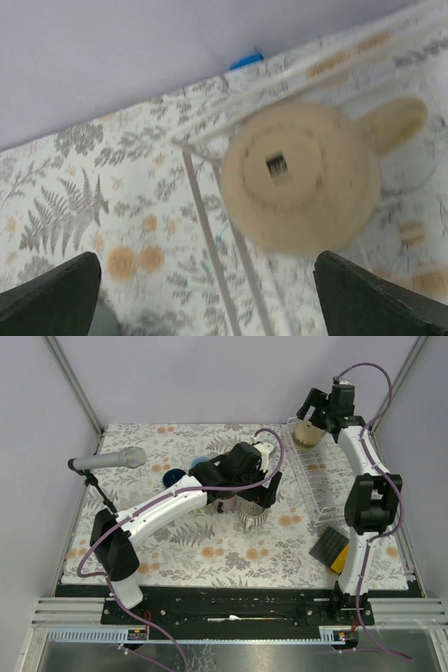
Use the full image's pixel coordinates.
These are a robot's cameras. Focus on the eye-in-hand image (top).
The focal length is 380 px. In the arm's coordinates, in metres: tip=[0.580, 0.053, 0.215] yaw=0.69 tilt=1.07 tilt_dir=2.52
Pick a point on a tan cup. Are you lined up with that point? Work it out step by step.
Tan cup: pixel (298, 179)
Going straight down, the gripper lands at: (310, 263)
Gap right in the image ~ 0.022 m, after correcting for the viewing angle (in raw pixels, the point is left of the landing spot)
Gap up in the image ~ 0.045 m
Image right, in the arm's axes = (cos(yaw), sin(yaw)) = (cos(0.69), sin(0.69)) = (0.771, 0.637)
Image up, in the arm's axes = (-sin(yaw), cos(yaw)) = (-0.637, 0.771)
Move = gap right * image right + gap up * image up = 0.022 * (0.771, 0.637) + 0.045 * (-0.637, 0.771) = (-0.012, 0.049) m
Goal = tip + move = (0.580, 0.053) + (-0.012, 0.049) = (0.568, 0.102) m
Distance to move = sqrt((-0.012)**2 + 0.049**2) = 0.050 m
Lined up (within 0.02 m)? 0.050 >= 0.02, so no
